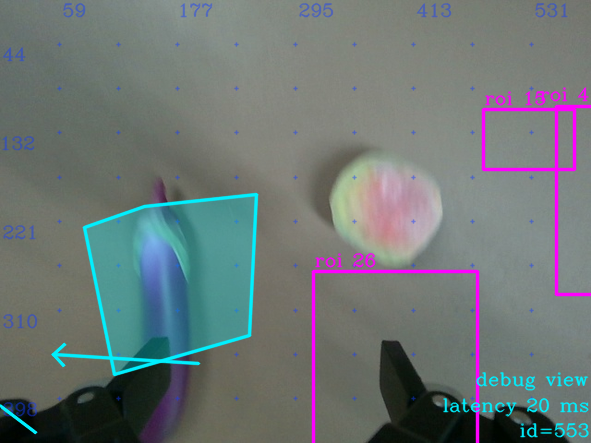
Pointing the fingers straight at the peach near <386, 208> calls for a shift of seven centimetres right and seven centimetres up.
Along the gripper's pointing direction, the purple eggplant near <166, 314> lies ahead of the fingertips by eleven centimetres.
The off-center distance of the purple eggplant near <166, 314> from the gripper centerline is nine centimetres left.
